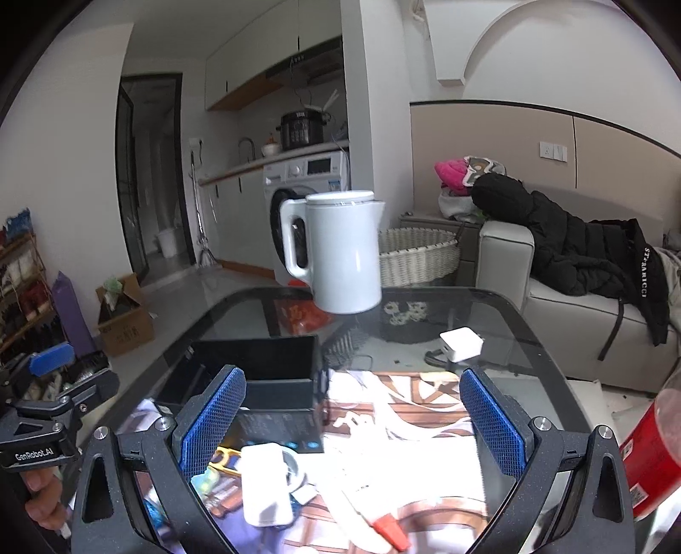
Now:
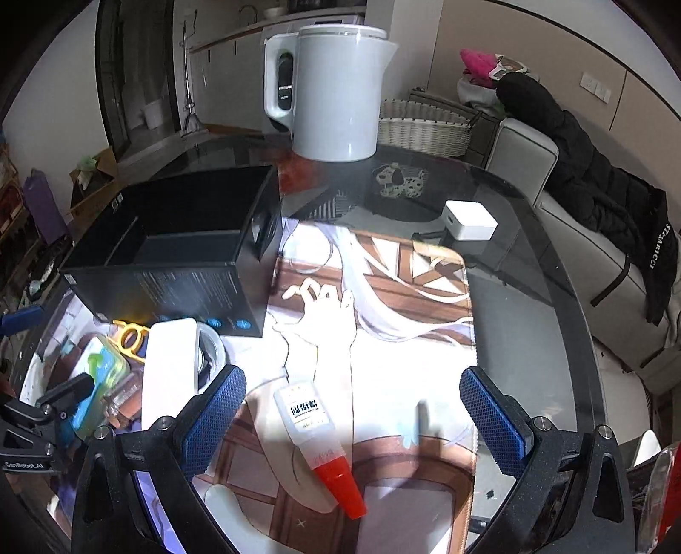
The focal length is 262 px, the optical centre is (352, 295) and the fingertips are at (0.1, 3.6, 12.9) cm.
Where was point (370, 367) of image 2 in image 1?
[402, 461]
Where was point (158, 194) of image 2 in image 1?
[218, 349]
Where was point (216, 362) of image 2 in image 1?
[297, 470]
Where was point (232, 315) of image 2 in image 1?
[305, 439]
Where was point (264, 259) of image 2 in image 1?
[321, 402]
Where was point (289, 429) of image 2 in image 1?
[352, 503]
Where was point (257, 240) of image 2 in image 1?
[316, 391]
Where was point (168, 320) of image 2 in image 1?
[254, 444]
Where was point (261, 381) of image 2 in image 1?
[328, 479]
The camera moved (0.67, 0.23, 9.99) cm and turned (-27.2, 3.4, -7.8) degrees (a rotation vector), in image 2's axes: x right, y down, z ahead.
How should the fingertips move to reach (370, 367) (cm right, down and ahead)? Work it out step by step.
Same point in image 1: (402, 461)
Lens distortion: too large to triangulate
Depth ~ 16.8 cm
Right of the camera = (x - centre x) * depth / focal length = (370 - 352) * 16.8 / 262 = 1.2 cm
Down from the camera = (y - centre y) * depth / focal length = (367 - 295) * 16.8 / 262 = 4.6 cm
Offset = (right, down, depth) - fingertips = (1.2, 4.6, 16.8) - (0.1, 3.6, 12.9) = (1.1, 1.0, 3.9) cm
Between the fingers? no
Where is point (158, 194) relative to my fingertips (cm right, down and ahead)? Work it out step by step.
Same point in image 1: (218, 349)
Lens distortion: too large to triangulate
Depth ~ 18.1 cm
Right of the camera ~ -18.3 cm
Down from the camera ~ -9.5 cm
Offset = (right, down, depth) - fingertips = (-18.3, -9.5, 18.1) - (0.1, 3.6, 12.9) = (-18.4, -13.1, 5.2) cm
Between the fingers? no
